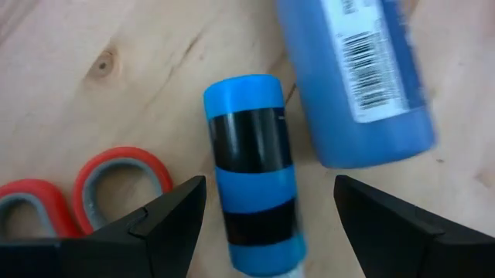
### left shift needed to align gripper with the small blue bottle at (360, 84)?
No

